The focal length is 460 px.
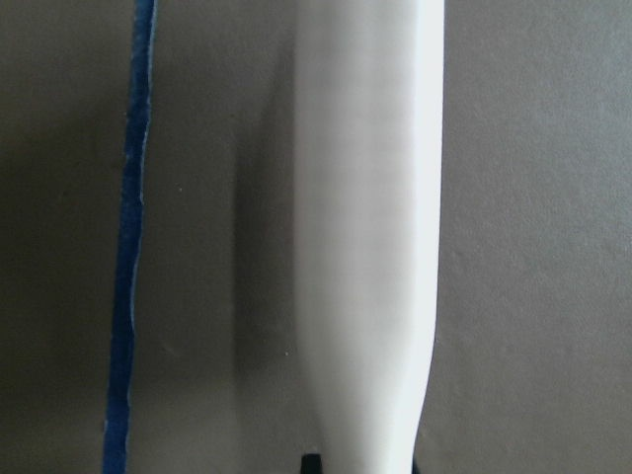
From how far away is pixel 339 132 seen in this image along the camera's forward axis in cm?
10.7

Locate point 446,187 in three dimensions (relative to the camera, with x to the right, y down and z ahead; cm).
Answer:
(5.5, -2.1, 19.5)

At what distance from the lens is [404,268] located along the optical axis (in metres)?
0.10

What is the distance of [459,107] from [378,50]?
101 millimetres

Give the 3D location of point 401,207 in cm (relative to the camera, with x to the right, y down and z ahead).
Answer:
(2.0, -0.6, 10.6)

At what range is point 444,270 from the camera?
196 mm

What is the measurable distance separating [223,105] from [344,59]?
0.317ft

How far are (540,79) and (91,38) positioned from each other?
19.1 cm

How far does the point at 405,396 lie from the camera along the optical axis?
0.344 ft

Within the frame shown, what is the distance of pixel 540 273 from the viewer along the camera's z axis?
0.646ft

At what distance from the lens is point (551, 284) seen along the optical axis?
0.20 metres

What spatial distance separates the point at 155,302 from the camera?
0.19 metres

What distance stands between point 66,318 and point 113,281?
25 mm

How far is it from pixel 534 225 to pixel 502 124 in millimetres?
46

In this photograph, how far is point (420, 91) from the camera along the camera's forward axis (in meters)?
0.11

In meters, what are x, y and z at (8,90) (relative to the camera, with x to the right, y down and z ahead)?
(-0.128, -0.060, 0.189)

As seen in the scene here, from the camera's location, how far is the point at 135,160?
19.1 cm

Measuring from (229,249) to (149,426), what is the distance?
82 mm
